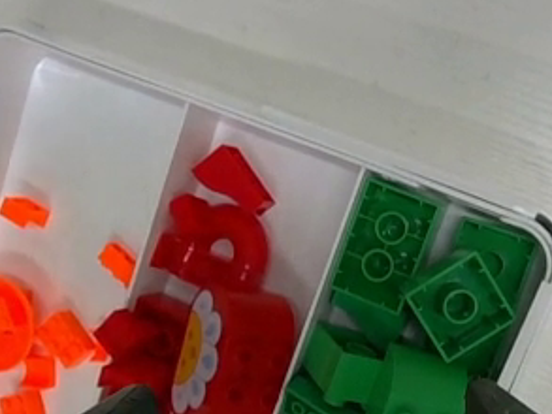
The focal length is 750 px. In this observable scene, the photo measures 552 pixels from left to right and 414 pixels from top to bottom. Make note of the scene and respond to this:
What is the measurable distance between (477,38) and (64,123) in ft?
0.647

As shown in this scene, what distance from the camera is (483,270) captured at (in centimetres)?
27.0

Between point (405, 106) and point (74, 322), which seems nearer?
point (405, 106)

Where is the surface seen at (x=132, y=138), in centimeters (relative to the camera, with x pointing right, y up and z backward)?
(-6.7, 3.1, -36.3)

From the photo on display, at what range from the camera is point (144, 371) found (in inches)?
12.49

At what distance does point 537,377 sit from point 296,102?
6.34 inches

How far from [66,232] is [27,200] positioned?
0.079 ft

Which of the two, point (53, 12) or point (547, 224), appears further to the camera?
point (53, 12)

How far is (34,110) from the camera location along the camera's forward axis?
1.249ft

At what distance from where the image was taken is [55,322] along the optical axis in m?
0.361

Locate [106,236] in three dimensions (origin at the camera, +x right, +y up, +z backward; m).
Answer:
(-0.081, -0.015, -0.367)

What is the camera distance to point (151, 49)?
14.46 inches

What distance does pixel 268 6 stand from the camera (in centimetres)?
34.9

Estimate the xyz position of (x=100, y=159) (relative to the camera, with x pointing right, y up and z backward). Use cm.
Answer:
(-8.3, 2.2, -36.9)

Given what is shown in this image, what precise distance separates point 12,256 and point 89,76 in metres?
0.098

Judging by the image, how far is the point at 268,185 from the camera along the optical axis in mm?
339

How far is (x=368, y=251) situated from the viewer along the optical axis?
0.990 ft

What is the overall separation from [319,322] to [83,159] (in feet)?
0.480

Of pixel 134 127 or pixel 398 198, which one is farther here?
pixel 134 127

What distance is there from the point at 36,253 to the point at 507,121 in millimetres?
234

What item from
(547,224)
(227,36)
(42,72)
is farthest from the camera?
(42,72)

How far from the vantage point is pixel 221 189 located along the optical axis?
1.086 ft

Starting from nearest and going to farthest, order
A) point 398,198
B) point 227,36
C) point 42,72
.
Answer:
point 398,198 < point 227,36 < point 42,72
